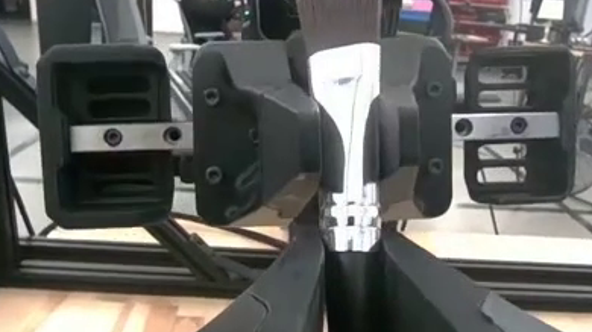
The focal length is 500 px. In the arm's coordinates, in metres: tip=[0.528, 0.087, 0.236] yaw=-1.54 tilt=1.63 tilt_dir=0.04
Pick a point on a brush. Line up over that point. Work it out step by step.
Brush: at (342, 85)
Where the gripper would land: (352, 246)
Gap right in the image: about -0.006 m
Gap up in the image: about 0.010 m
Image right, in the arm's axes = (cos(yaw), sin(yaw)) = (cos(-1.54), sin(-1.54)) = (0.031, -1.000)
Image up, in the arm's axes = (-sin(yaw), cos(yaw)) = (1.000, 0.031)
Move = gap right * image right + gap up * image up = -0.006 * (0.031, -1.000) + 0.010 * (1.000, 0.031) = (0.010, 0.006) m
Target = tip + move = (0.528, 0.087) + (0.010, 0.006) = (0.538, 0.093) m
Length of the move = sqrt(0.010^2 + 0.006^2) = 0.012 m
Lined up before moving (within 0.02 m)? 0.012 < 0.02, so yes
